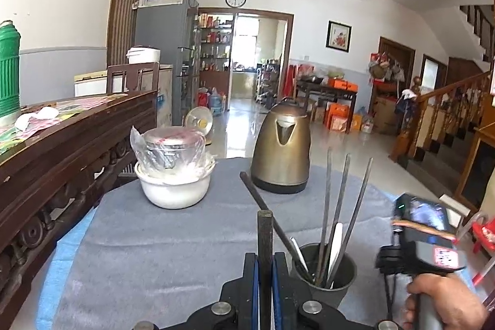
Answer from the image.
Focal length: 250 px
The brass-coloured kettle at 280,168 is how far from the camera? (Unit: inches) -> 23.5
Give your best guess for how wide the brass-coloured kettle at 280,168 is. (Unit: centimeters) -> 13.3
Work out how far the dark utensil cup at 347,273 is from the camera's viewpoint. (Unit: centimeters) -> 28.4
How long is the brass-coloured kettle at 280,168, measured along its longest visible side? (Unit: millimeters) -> 239
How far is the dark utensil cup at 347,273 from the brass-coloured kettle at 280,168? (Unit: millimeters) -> 357
